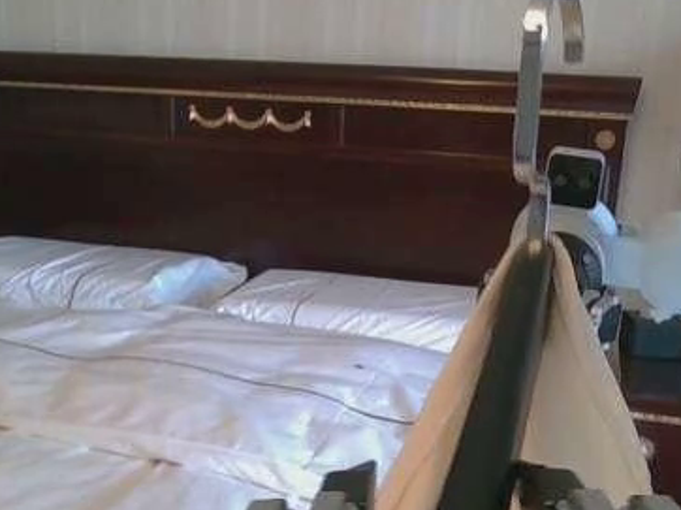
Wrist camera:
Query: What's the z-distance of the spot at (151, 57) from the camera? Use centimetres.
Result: 209 centimetres
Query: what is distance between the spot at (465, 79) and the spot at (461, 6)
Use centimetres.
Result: 19 centimetres
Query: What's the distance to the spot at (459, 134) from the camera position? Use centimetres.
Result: 185 centimetres
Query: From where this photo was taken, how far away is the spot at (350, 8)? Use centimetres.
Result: 195 centimetres
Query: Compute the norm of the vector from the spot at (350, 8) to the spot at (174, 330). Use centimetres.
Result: 104 centimetres
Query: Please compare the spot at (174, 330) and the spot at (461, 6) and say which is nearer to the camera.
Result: the spot at (174, 330)
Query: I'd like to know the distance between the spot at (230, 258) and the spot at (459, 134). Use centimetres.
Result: 72 centimetres
